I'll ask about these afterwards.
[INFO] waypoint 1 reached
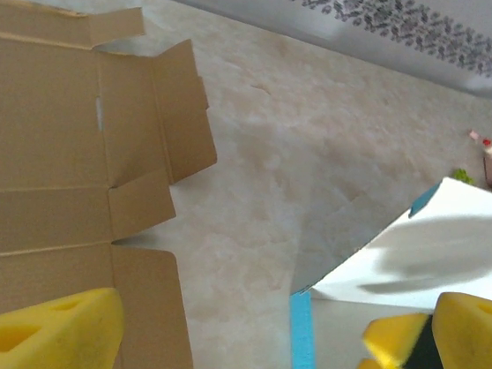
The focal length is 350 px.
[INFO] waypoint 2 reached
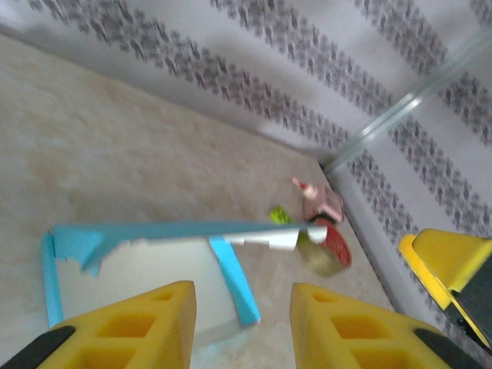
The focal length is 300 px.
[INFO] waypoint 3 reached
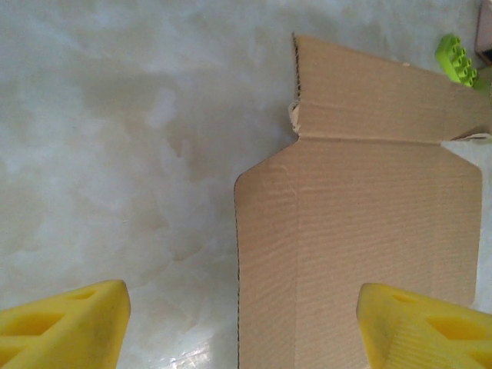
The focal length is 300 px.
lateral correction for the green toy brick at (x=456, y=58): Right.
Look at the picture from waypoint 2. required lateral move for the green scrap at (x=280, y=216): Right.
